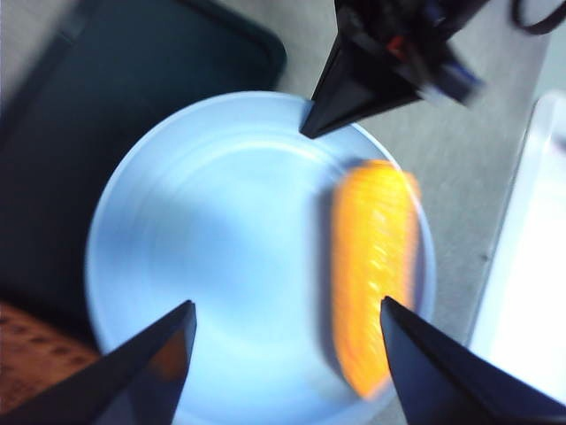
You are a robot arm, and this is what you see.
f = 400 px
Fingertips: closer than 210 mm to the plate at pixel 222,240? Format: JSON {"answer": true}
by how far is the black tray at pixel 107,106 above or below the gripper axis in the wrist cam image
Give it in mm. Format: JSON Count up as positive. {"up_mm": 40}
What is the depth gap between the gripper fingertips and the black tray at pixel 107,106, along the approach direction only in mm? Format: JSON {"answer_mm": 201}
Is the black tray at pixel 107,106 positioned to the left or right of the gripper in this frame? Format: JSON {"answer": "left"}
